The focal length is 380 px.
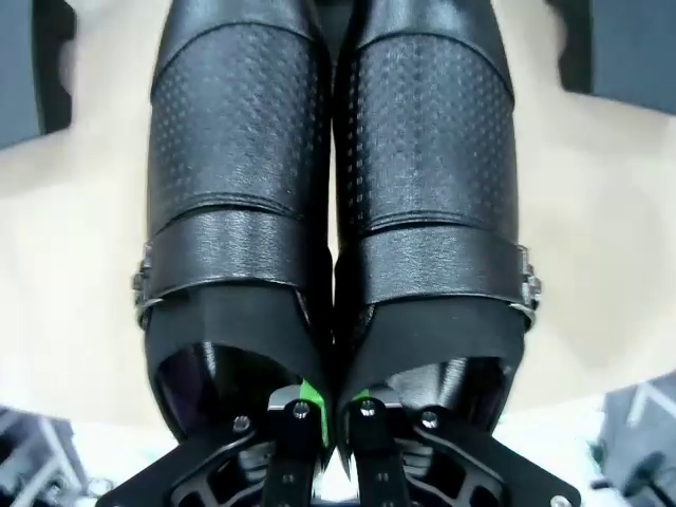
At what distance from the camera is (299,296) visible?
4.16 inches

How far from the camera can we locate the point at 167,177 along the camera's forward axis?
11.0 centimetres

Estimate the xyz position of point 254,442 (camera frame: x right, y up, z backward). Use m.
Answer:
(-0.023, -0.051, -0.097)

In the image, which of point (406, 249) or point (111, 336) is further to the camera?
point (111, 336)

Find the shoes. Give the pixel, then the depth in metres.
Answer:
(243, 179), 0.106 metres

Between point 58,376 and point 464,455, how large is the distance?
1.837 ft

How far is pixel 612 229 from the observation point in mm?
404

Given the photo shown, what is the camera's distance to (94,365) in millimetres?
422

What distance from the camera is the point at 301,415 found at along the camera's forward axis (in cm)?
10.4

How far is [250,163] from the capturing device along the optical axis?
0.352 ft

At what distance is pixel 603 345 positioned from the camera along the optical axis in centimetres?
43.2

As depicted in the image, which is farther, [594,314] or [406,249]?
[594,314]

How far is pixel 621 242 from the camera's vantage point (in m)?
0.407

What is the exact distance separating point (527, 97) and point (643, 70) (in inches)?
6.30

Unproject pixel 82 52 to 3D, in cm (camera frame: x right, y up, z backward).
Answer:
(-31.4, 25.6, -34.9)

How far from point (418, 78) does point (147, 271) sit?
0.341 feet

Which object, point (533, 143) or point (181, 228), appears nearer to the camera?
point (181, 228)

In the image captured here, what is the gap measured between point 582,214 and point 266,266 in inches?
17.31
